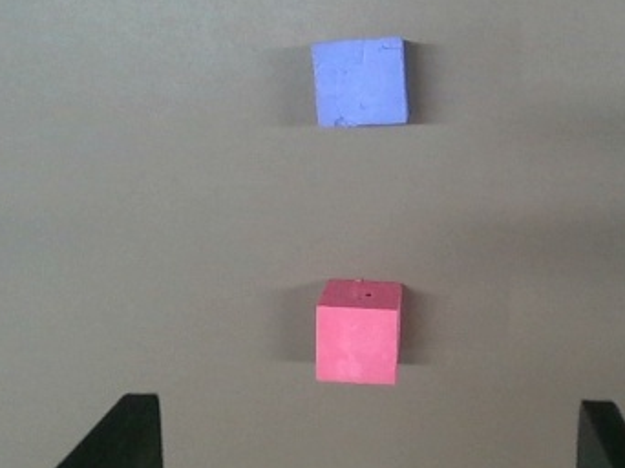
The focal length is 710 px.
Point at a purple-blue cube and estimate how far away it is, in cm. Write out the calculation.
Position in the image: (362, 90)
Endpoints: (314, 85), (403, 80)
Span in the image = √((403 - 314)² + (85 - 80)²) = 89 px
True span ≈ 6.1 cm
Distance = focal length · true span / span in the image = 710 · 6.1 / 89 = 48.7 cm
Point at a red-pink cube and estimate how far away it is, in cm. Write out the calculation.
Position in the image: (359, 311)
Endpoints: (355, 383), (360, 280)
Span in the image = √((360 - 355)² + (383 - 280)²) = 103 px
True span ≈ 7.8 cm
Distance = focal length · true span / span in the image = 710 · 7.8 / 103 = 53.8 cm
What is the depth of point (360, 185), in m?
0.56
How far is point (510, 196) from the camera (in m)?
0.56
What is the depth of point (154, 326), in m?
0.58
